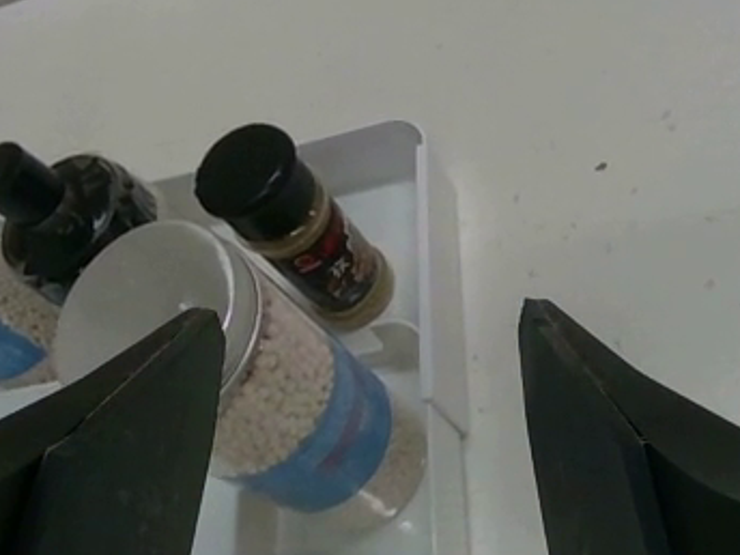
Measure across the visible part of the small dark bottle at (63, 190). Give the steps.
Actual size ≈ 5.0 cm
Edge pixels: (3, 245), (101, 158)
Size in pixels = sqrt((101 - 3)^2 + (245 - 158)^2) = 131 px
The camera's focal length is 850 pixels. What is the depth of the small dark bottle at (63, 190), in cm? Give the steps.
Depth = focal length * actual size / size in pixels = 850 * 5.0 / 131 = 32.4 cm
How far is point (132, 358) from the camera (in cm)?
11.5
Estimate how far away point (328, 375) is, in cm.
26.1
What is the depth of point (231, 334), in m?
0.215
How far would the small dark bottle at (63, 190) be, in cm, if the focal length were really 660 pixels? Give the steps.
Depth = focal length * actual size / size in pixels = 660 * 5.0 / 131 = 25.2 cm
